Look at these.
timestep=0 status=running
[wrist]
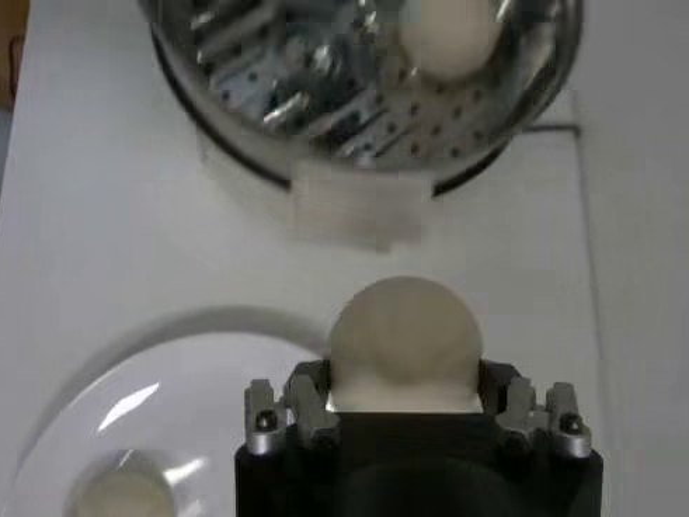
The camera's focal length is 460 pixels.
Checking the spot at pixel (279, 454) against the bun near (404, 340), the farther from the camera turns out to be the bun near (404, 340).
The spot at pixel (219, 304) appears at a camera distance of 17.3 inches.
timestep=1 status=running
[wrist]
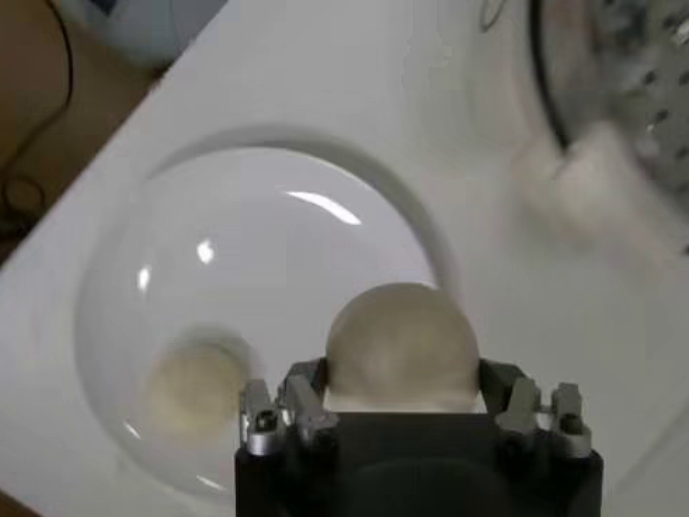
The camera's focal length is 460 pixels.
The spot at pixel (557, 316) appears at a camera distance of 17.2 inches.
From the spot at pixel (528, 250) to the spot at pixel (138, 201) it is 13.8 inches.
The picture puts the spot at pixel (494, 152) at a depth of 16.4 inches.
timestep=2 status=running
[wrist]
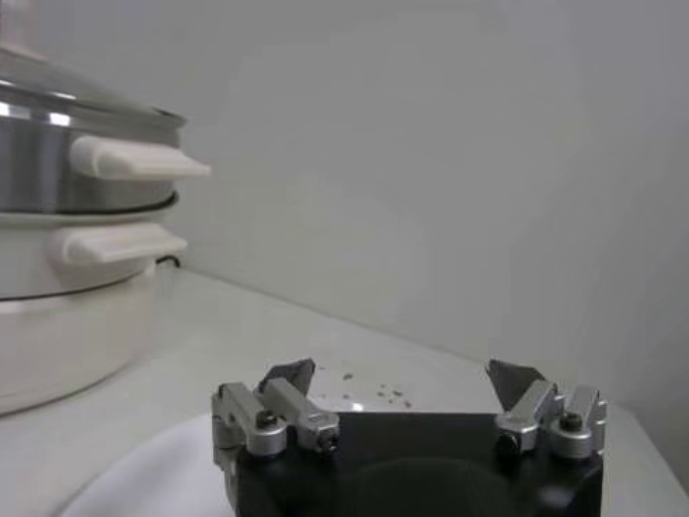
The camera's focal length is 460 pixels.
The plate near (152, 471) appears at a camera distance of 11.2 inches.
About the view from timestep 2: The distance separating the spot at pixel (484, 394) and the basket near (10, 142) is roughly 18.7 inches.
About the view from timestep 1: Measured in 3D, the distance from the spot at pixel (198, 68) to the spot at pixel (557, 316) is 15.8 inches.
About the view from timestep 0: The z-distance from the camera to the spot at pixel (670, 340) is 15.6 inches.
